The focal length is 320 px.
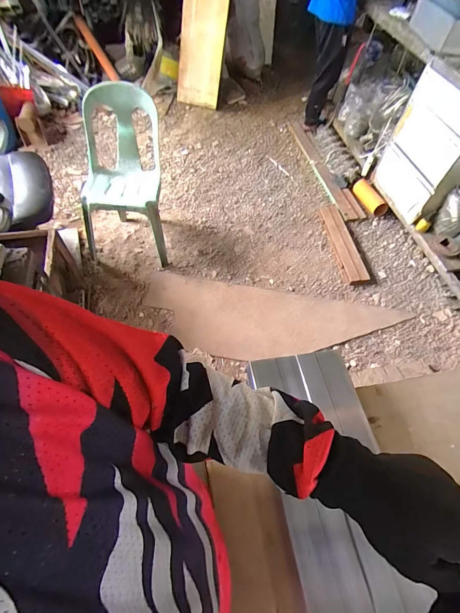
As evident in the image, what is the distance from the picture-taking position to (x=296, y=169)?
2.501 m

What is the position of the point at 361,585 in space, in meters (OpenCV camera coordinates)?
(0.266, 0.566, 0.645)

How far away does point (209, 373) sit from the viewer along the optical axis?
14.09 inches

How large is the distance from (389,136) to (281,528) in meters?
2.361

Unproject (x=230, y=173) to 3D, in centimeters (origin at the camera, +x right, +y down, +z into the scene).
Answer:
(0.6, -100.3, 240.3)

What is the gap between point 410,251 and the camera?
2.054 m

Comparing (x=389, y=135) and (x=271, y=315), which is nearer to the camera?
(x=271, y=315)

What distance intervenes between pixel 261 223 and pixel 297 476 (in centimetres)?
200.1

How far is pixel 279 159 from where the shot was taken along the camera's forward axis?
8.537ft

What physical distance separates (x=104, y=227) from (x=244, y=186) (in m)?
1.040

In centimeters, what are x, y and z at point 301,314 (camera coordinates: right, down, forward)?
(39.1, 4.1, 174.3)

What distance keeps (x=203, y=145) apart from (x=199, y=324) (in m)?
1.600

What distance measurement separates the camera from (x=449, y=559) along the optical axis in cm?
23.8

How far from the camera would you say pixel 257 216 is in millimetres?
2182

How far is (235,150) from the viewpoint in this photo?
2555 millimetres

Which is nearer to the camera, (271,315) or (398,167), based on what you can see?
(271,315)

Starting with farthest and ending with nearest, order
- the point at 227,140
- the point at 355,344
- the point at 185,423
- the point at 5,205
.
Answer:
the point at 227,140 > the point at 355,344 > the point at 5,205 > the point at 185,423

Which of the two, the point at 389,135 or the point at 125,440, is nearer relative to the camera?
the point at 125,440

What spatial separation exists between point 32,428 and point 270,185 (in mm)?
2417

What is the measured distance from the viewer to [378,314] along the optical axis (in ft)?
5.984

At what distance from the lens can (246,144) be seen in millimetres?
2649

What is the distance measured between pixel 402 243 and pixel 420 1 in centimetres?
134.0

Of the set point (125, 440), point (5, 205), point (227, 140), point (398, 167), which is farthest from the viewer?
point (227, 140)
